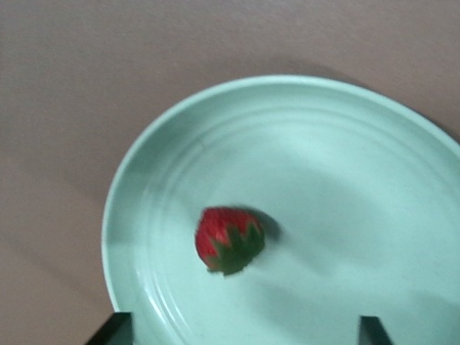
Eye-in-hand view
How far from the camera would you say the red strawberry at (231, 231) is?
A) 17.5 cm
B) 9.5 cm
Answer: A) 17.5 cm
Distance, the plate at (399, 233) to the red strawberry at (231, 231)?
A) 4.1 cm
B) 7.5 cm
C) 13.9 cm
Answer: B) 7.5 cm
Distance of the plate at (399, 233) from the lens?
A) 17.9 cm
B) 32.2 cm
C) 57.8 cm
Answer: A) 17.9 cm
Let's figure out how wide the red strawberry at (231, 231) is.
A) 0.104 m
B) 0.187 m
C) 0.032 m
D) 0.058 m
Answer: C) 0.032 m
